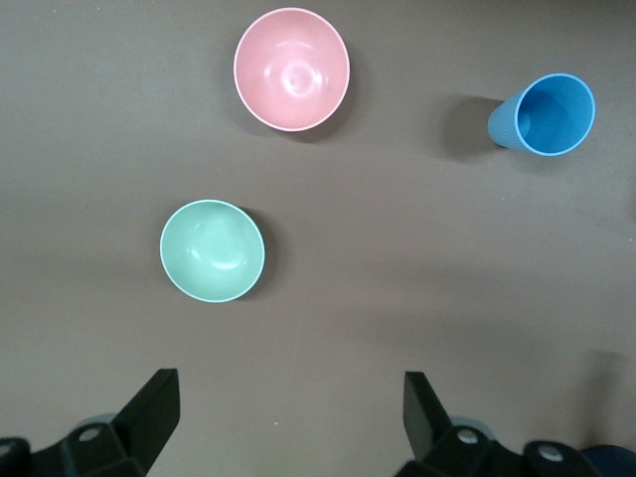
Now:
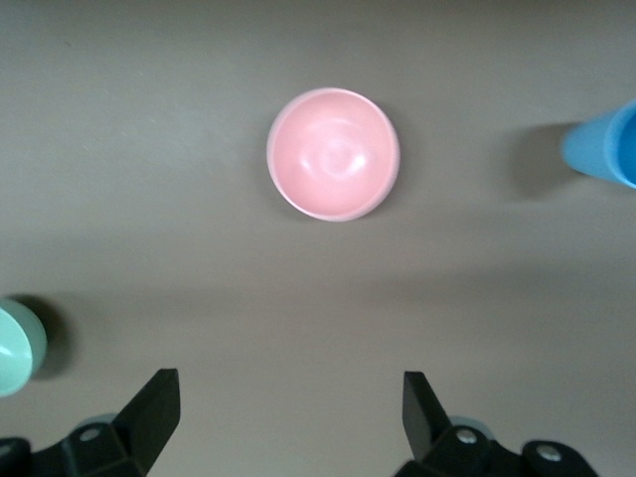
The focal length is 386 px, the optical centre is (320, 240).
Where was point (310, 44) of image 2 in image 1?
out of view
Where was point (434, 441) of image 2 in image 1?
on the gripper
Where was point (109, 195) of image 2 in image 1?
[71, 67]
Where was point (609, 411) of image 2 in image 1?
[482, 358]
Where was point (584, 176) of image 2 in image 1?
[502, 147]
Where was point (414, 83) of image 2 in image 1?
[378, 31]
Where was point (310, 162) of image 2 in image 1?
[271, 78]
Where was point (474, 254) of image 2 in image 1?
[399, 197]
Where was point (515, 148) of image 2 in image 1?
[451, 109]
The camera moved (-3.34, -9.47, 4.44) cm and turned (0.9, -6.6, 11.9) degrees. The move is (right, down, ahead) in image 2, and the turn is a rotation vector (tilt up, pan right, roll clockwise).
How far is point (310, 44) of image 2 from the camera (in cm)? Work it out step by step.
Match in image 1: out of view, so can't triangulate
Estimated depth ≈ 43.4 cm
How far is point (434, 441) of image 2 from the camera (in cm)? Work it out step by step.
Match in image 1: it moves with the camera, so can't triangulate
Estimated depth ≈ 11.0 cm
